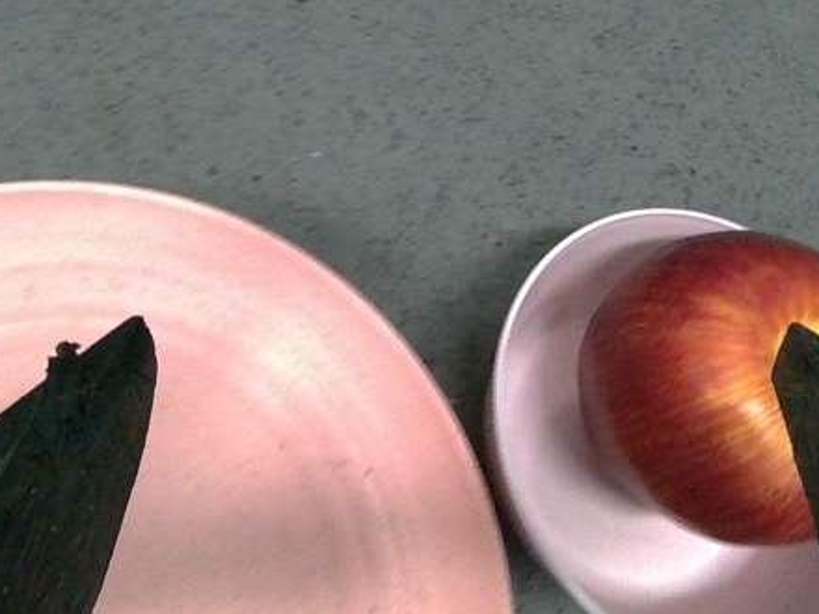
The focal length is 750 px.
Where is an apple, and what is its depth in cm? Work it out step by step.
Position in the image: (682, 341)
Opposite edges: (659, 505), (801, 246)
Size in pixels = sqrt((801 - 659)^2 + (505 - 246)^2) = 295 px
Real size: about 7.3 cm
Distance from the camera = focal length * real size / size in pixels = 750 * 7.3 / 295 = 18.6 cm
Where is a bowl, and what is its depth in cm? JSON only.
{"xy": [661, 585], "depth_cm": 21.1}
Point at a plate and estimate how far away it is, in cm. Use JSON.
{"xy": [309, 510], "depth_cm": 19.9}
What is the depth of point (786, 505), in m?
0.164
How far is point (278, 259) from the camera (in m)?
0.204
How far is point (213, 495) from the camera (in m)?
0.197
